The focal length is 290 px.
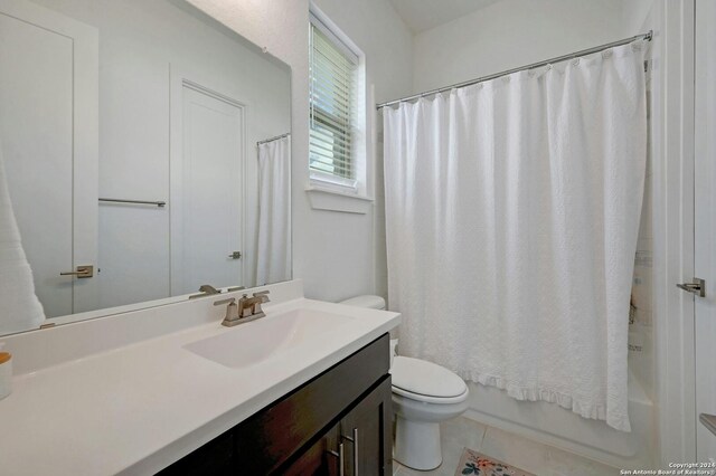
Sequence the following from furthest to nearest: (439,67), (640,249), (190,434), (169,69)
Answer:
(439,67) → (640,249) → (169,69) → (190,434)

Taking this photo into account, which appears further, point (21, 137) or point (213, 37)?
point (213, 37)

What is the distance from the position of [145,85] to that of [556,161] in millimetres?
1727

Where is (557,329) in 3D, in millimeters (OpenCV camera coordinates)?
(1014, 463, 1467)

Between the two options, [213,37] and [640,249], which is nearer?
[213,37]

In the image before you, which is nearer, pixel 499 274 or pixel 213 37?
pixel 213 37

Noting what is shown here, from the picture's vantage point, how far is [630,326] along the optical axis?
4.87 ft

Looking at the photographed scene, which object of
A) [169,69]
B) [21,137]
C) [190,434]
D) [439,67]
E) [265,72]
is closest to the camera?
[190,434]

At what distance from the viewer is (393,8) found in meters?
2.10

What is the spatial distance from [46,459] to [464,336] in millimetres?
1708

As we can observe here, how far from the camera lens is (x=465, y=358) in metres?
1.71

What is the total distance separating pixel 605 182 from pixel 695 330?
0.67 m

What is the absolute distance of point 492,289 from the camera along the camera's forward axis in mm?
1613

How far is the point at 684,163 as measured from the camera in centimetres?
109

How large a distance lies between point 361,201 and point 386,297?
74cm

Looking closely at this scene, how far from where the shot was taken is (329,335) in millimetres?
813

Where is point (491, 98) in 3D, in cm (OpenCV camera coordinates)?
(74, -77, 160)

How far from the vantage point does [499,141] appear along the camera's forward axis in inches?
63.1

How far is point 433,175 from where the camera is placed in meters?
1.80

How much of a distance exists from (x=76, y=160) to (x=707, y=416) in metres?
1.65

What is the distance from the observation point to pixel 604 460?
141 centimetres

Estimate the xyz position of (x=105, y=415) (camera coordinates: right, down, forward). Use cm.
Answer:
(-40, 28, 45)

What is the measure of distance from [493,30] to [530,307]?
1.96 metres
